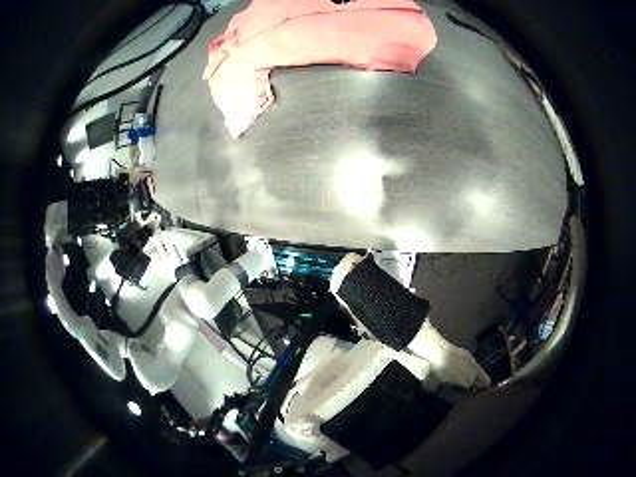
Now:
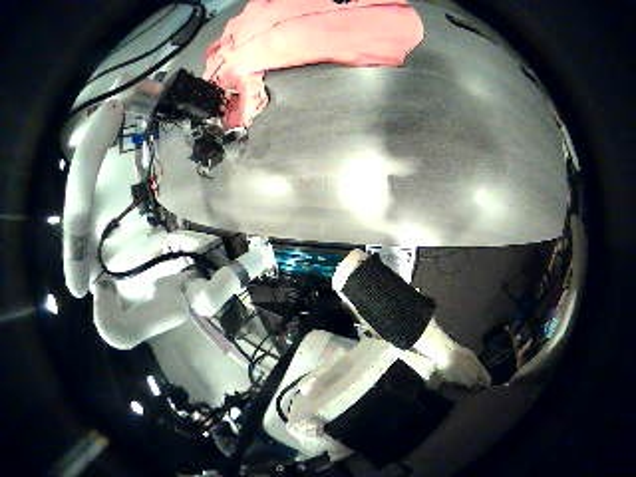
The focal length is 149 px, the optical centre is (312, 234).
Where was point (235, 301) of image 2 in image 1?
[231, 301]
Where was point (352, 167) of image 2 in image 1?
[354, 171]
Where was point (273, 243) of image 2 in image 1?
[272, 244]
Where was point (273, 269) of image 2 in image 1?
[272, 270]
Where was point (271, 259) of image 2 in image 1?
[270, 260]
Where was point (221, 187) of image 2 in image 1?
[219, 186]
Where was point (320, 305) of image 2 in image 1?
[319, 307]
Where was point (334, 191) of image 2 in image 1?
[335, 194]
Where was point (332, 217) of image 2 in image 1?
[332, 220]
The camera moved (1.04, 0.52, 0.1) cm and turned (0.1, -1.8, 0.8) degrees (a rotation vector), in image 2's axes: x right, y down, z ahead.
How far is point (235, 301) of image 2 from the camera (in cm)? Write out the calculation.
In image 1: (231, 301)
Lens distortion: too large to triangulate
Depth ≈ 152.8 cm
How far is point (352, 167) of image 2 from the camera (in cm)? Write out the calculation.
In image 1: (354, 171)
Lens distortion: small
With the camera's turn undone = (354, 171) rotated by (-0.1, 1.8, -0.8) degrees = (358, 170)
Shift in x = 358 - 352 = 6 px, too small to triangulate
Depth ≈ 25.2 cm
